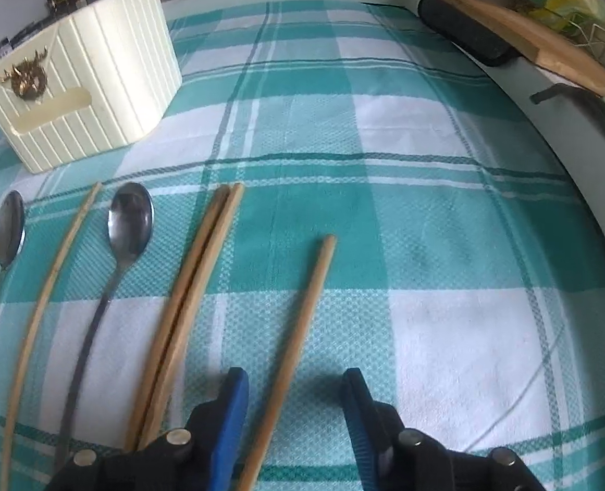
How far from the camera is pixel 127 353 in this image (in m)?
0.129

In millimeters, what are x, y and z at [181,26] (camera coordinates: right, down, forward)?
(-213, -413, 457)

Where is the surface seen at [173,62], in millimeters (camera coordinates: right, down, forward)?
(-123, -186, 261)

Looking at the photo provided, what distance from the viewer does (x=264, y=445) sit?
10.3 cm

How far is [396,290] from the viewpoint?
0.142 m

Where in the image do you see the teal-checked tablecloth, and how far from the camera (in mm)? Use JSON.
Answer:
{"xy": [455, 244], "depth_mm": 156}

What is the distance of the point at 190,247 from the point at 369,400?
0.118 meters

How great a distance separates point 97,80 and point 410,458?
272mm

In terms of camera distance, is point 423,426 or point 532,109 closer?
point 423,426

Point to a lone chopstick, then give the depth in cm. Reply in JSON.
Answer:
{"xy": [299, 328], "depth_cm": 13.2}

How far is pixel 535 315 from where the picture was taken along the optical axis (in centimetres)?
13.0

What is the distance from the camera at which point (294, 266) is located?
152 mm

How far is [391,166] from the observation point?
0.192 m

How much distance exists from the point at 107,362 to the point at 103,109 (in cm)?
18.6

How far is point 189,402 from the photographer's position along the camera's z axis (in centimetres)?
11.5

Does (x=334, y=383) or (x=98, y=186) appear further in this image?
(x=98, y=186)

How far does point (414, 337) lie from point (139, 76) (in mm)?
255

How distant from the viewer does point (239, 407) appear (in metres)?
0.097

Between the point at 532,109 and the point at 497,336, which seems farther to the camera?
the point at 532,109
